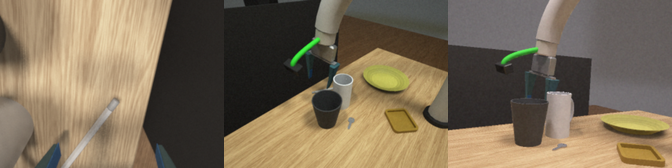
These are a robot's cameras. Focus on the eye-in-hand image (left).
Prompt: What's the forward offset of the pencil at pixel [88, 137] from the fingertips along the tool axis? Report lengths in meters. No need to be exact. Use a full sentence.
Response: The along-axis distance from the fingertips to the pencil at pixel [88, 137] works out to 0.03 meters.

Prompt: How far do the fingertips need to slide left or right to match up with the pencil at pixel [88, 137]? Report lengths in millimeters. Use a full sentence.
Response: I need to move sideways to line up with the pencil at pixel [88, 137], and the move is 24 millimeters to the left.

